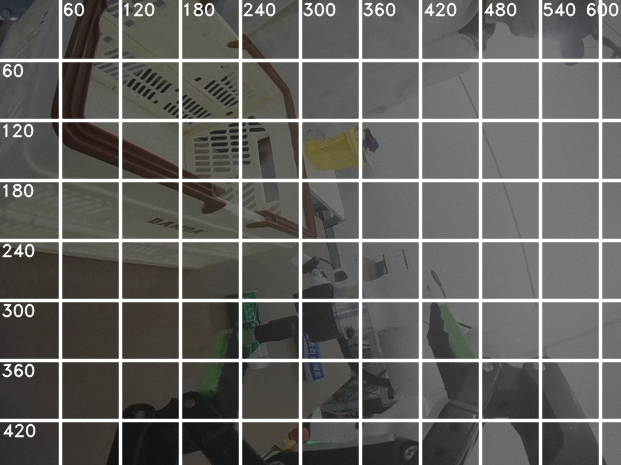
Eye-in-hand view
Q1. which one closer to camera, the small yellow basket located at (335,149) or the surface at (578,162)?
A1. The small yellow basket located at (335,149)

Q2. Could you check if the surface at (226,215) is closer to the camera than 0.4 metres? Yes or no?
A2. Yes

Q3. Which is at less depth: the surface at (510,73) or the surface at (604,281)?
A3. The surface at (604,281)

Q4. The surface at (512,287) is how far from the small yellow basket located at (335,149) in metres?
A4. 3.92 metres

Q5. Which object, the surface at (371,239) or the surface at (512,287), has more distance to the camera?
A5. The surface at (371,239)

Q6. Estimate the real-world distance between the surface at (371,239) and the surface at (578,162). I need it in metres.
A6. 3.33 metres

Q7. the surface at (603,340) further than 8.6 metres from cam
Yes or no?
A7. No

